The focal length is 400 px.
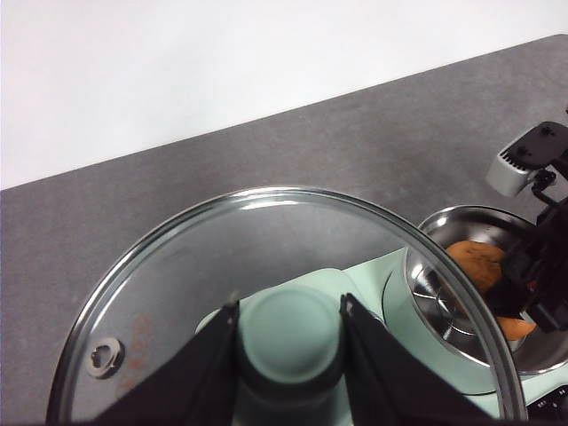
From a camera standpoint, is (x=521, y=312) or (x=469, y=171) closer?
(x=521, y=312)

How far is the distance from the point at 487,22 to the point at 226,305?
0.800 m

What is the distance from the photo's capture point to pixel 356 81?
691 mm

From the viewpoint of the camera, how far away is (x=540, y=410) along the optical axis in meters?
0.368

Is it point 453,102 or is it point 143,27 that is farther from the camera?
point 453,102

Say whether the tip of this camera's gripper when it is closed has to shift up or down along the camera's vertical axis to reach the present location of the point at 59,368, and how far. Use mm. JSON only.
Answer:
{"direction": "down", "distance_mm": 24}

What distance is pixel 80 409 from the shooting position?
135 millimetres

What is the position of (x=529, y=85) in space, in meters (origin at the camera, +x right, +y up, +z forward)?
(0.432, 0.232, 0.734)

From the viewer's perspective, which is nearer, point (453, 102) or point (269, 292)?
point (269, 292)

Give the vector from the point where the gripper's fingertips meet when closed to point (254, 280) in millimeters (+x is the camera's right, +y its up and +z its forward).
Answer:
(-17, 0, 58)

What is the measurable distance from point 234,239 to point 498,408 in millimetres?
119

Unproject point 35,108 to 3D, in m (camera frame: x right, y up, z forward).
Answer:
(-0.304, 0.125, 0.483)

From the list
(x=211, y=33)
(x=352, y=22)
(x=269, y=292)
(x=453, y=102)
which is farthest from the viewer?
(x=453, y=102)

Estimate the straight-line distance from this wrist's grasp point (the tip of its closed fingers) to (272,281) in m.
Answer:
0.066

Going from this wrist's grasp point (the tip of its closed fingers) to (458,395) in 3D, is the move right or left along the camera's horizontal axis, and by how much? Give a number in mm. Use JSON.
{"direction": "right", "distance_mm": 29}

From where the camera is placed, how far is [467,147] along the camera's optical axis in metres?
0.637

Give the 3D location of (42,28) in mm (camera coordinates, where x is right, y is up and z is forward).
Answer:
(-259, 193, 420)

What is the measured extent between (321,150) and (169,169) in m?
0.228

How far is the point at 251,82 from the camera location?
0.594 m

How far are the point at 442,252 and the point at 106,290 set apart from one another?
5.28 inches

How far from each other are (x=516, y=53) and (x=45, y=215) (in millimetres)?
866

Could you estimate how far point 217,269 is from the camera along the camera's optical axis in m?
0.174

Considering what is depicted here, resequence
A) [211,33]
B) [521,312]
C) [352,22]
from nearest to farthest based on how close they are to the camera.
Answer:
1. [521,312]
2. [211,33]
3. [352,22]

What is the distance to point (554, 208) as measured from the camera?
0.310m

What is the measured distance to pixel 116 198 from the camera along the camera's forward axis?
55.2cm

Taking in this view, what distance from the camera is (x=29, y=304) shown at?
461mm

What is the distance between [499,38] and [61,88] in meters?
0.752
